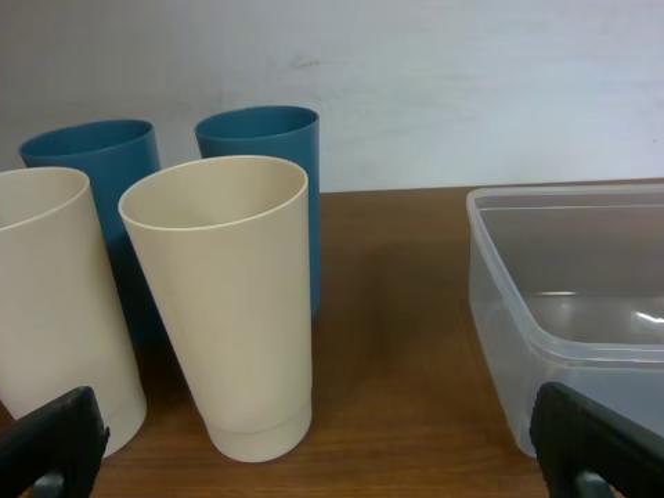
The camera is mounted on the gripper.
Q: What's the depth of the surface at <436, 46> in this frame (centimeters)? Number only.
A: 54.2
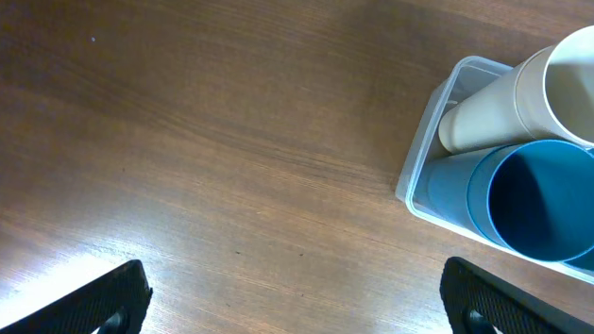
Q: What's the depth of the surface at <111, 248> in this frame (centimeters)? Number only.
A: 45.5
